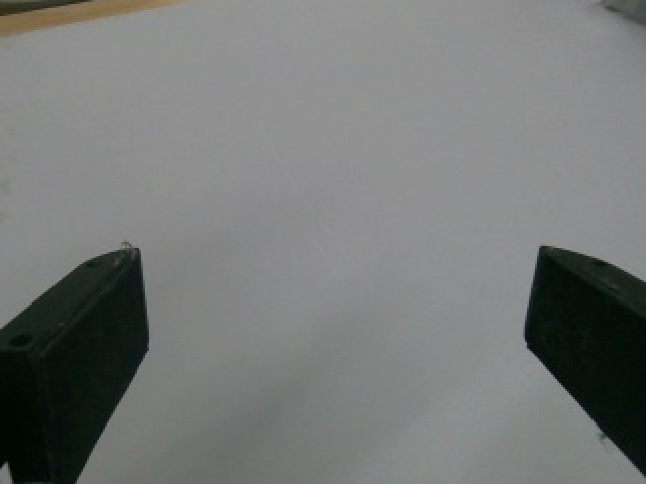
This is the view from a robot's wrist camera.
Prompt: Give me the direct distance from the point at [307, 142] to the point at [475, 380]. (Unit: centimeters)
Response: roughly 14.9 cm

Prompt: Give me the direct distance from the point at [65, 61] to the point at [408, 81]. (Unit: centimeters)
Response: roughly 22.9 cm

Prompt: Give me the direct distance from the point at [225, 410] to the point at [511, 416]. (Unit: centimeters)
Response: roughly 9.9 cm

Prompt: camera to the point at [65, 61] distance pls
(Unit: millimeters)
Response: About 277 mm from the camera.

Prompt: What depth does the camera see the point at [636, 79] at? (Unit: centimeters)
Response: Approximately 32.8 cm.

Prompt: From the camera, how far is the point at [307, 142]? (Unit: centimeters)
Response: The point at [307, 142] sits about 24.6 cm away.

